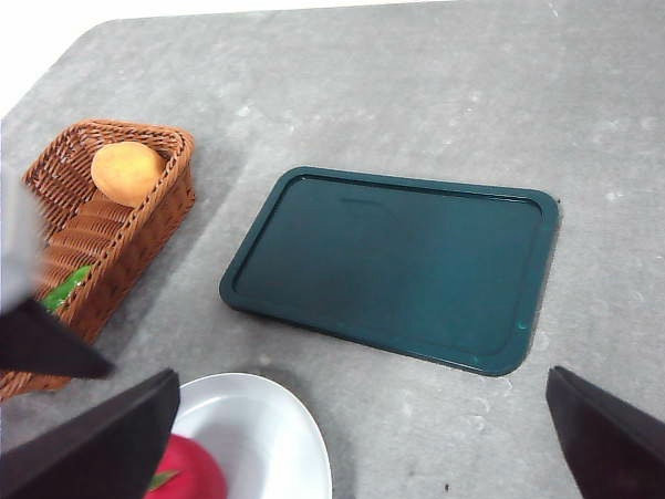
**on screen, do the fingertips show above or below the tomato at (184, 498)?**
above

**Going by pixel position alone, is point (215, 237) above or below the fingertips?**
above

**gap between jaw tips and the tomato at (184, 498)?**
approx. 23.7 centimeters

